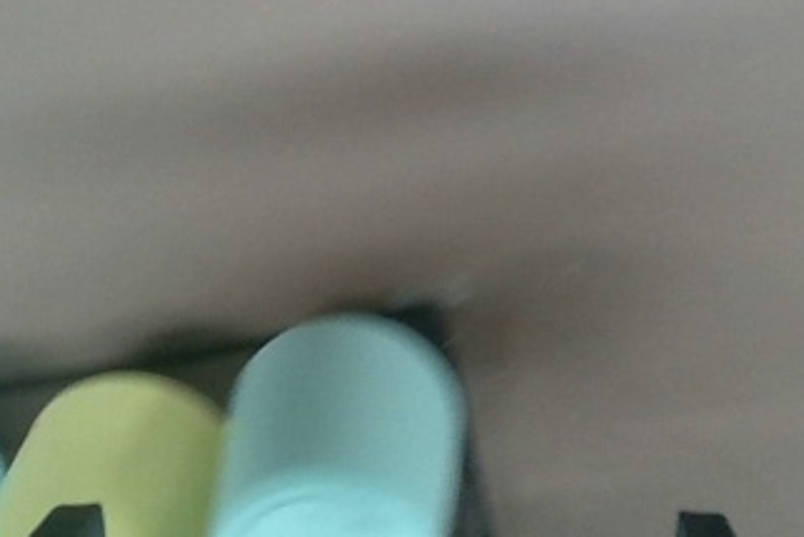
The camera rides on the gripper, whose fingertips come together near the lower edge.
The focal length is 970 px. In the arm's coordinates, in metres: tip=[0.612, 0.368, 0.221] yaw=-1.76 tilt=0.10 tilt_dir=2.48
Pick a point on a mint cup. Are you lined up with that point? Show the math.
Mint cup: at (330, 493)
Going straight down, the gripper lands at: (454, 218)
Error right in the picture ≈ -0.026 m
Error up in the picture ≈ -0.035 m
Picture right, in the arm's axes = (cos(yaw), sin(yaw)) = (cos(-1.76), sin(-1.76)) = (-0.188, -0.982)
Picture up, in the arm's axes = (-sin(yaw), cos(yaw)) = (0.982, -0.188)
Move = error right × picture right + error up × picture up = -0.026 × (-0.188, -0.982) + (-0.035) × (0.982, -0.188) = (-0.029, 0.032) m
Goal = tip + move = (0.612, 0.368) + (-0.029, 0.032) = (0.583, 0.400) m
Distance to move = √((-0.029)² + 0.032²) = 0.043 m
Lined up (within 0.02 m)? 0.043 ≥ 0.02, so no
